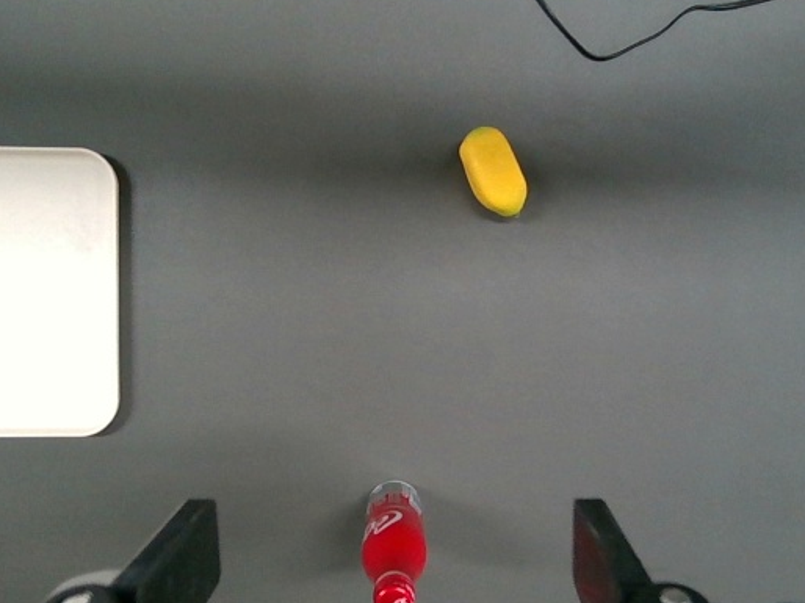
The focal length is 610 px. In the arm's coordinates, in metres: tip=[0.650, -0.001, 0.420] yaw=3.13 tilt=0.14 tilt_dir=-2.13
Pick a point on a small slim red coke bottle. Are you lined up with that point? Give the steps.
Small slim red coke bottle: pixel (393, 548)
Where the gripper would land: (389, 354)
Gap right in the picture ~ 0.000 m
Gap up in the picture ~ -0.135 m
Picture right, in the arm's axes = (cos(yaw), sin(yaw)) = (cos(3.13), sin(3.13)) = (-1.000, 0.012)
Picture up, in the arm's axes = (-sin(yaw), cos(yaw)) = (-0.012, -1.000)
Move = gap right * picture right + gap up * picture up = 0.000 * (-1.000, 0.012) + (-0.135) * (-0.012, -1.000) = (0.002, 0.135) m
New position = tip + move = (0.650, -0.001) + (0.002, 0.135) = (0.652, 0.134) m
Distance to move = sqrt(0.002**2 + 0.135**2) = 0.135 m
Lined up (within 0.02 m)? 0.135 >= 0.02, so no
